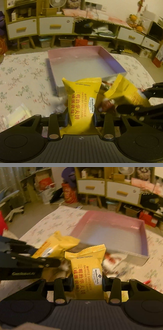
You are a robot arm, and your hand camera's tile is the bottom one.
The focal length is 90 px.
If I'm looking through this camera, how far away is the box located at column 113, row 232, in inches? 14.0 inches
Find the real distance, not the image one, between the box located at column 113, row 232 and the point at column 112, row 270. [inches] 7.7 inches
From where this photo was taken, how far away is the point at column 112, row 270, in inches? 8.3 inches
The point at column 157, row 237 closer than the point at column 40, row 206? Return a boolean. True
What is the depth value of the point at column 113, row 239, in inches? 13.1 inches
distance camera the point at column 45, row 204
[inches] 61.5 inches
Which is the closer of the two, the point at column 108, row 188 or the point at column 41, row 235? The point at column 41, row 235
